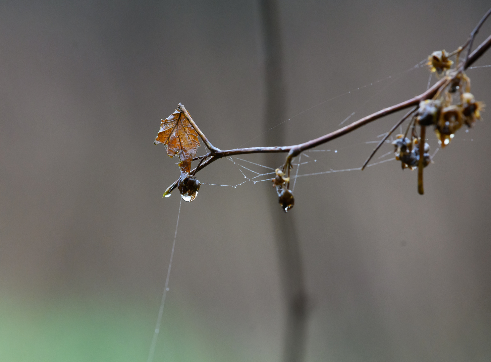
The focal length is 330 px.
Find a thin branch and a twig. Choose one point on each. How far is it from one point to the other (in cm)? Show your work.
Thin branch: at (388, 136), depth ≈ 7.5 cm
Twig: at (421, 159), depth ≈ 7.1 cm
Gap across the image ≈ 0.8 cm
Depth gap = 7.5 − 7.1 = 0.4 cm
Straight-line distance = √(gap across the image² + depth gap²) = √(0.8² + 0.4²) = 0.9 cm
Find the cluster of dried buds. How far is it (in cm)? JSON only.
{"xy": [439, 113], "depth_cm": 6.5}
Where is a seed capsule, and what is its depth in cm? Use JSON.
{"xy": [448, 124], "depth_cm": 6.5}
